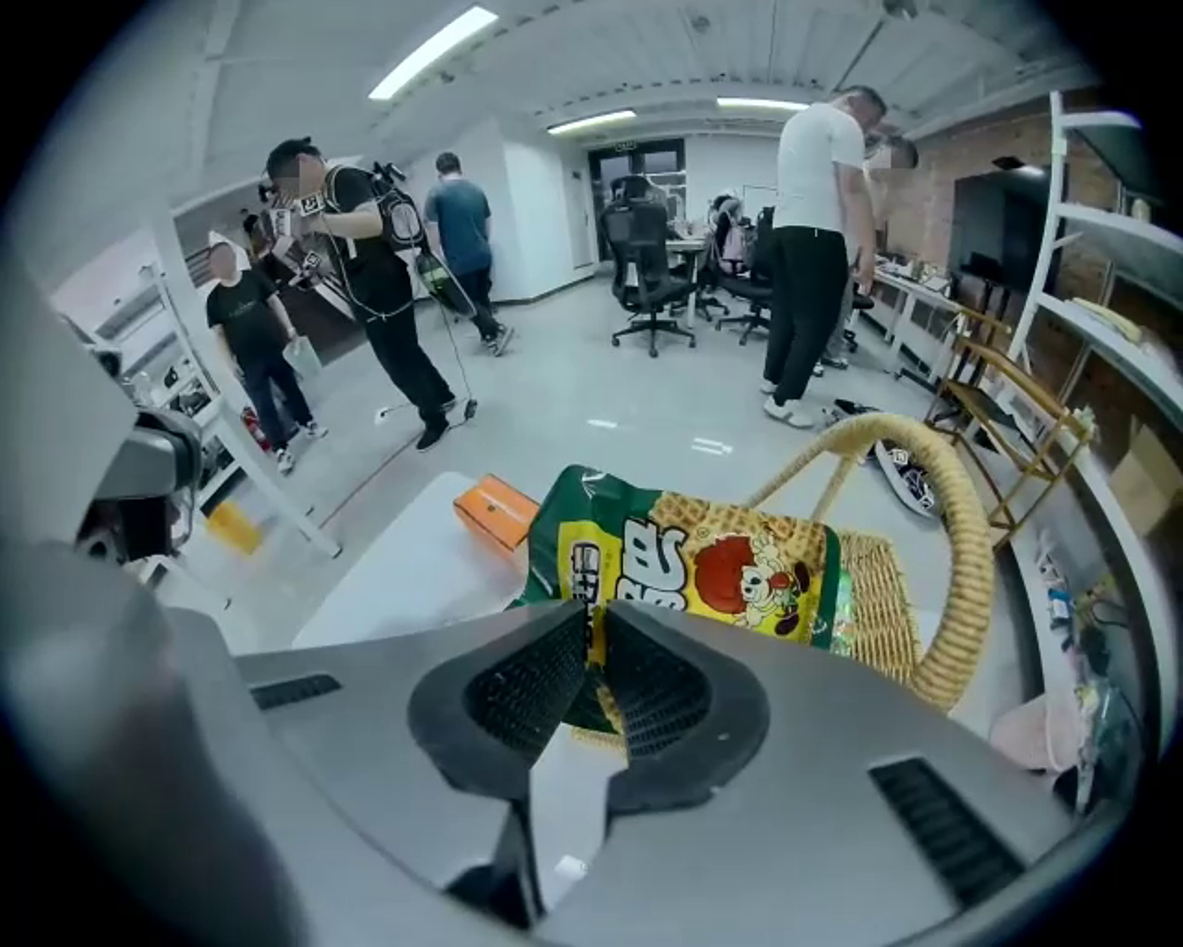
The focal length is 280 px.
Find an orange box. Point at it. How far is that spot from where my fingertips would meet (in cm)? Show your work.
Where the fingertips would meet: at (579, 595), depth ~ 10.7 cm
Orange box: at (494, 511), depth ~ 38.7 cm
Ahead = object depth - fingertip depth = 38.7 - 10.7 = 28.0 cm
Right of the fingertips ~ -14.1 cm
Down from the fingertips ~ 1.5 cm
Distance = sqrt(ahead**2 + right**2 + down**2) = sqrt(28.0**2 + (-14.1)**2 + 1.5**2) = 31.4 cm
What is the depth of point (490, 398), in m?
1.728
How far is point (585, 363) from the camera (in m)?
1.945
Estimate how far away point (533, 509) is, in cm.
38.9
